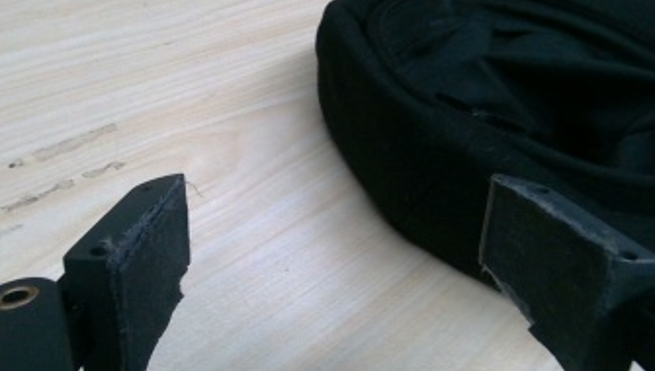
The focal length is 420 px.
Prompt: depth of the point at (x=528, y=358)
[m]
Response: 0.17 m.

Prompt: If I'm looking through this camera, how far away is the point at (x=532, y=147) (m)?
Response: 0.15 m.

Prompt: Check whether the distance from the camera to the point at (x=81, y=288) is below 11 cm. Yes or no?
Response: Yes.

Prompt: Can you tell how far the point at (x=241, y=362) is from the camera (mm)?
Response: 149 mm.

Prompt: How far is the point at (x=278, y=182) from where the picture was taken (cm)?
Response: 20 cm.

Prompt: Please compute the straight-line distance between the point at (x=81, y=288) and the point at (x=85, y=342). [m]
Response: 0.01 m.

